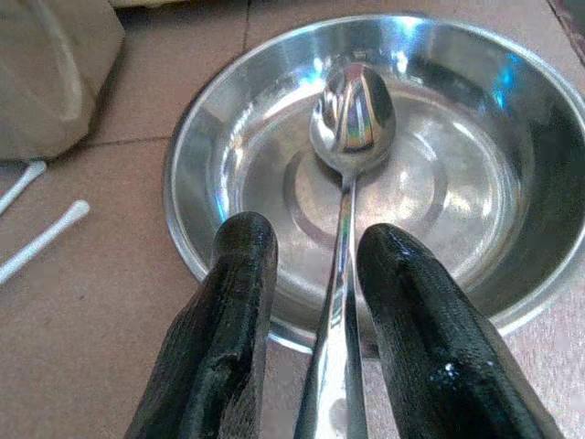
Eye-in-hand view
| the steel dish located at (x=538, y=210) z-depth | 0.14 m |
| point (x=48, y=177) z-depth | 0.20 m |
| point (x=66, y=180) z-depth | 0.20 m |
| point (x=233, y=159) z-depth | 0.18 m |
| point (x=29, y=281) z-depth | 0.17 m |
| point (x=530, y=166) z-depth | 0.15 m |
| point (x=67, y=280) vs point (x=381, y=279) nearer camera | point (x=381, y=279) |
| point (x=233, y=159) / the steel dish located at (x=538, y=210) distance | 0.13 m |
